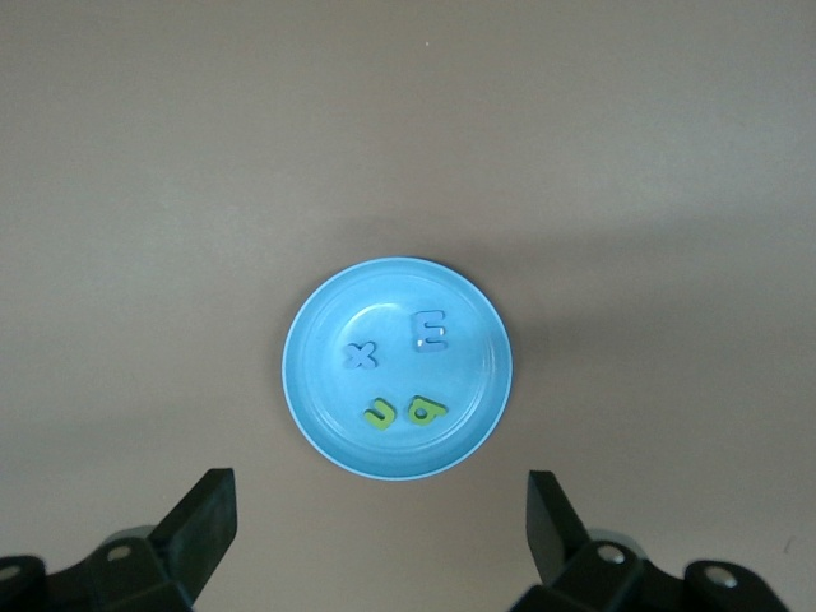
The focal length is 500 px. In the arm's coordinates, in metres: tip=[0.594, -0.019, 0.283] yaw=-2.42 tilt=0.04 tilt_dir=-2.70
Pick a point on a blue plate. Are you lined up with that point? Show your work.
Blue plate: at (398, 360)
Going straight down, the gripper lands at: (388, 348)
Error right in the image ≈ 0.009 m
Error up in the image ≈ -0.011 m
Image right, in the arm's axes = (cos(yaw), sin(yaw)) = (cos(-2.42), sin(-2.42)) = (-0.751, -0.661)
Image up, in the arm's axes = (-sin(yaw), cos(yaw)) = (0.661, -0.751)
Move = error right × image right + error up × image up = 0.009 × (-0.751, -0.661) + (-0.011) × (0.661, -0.751) = (-0.014, 0.002) m
New position = tip + move = (0.594, -0.019) + (-0.014, 0.002) = (0.580, -0.017) m
Distance to move = √((-0.014)² + 0.002²) = 0.014 m
Lined up (within 0.02 m)? 0.014 < 0.02, so yes
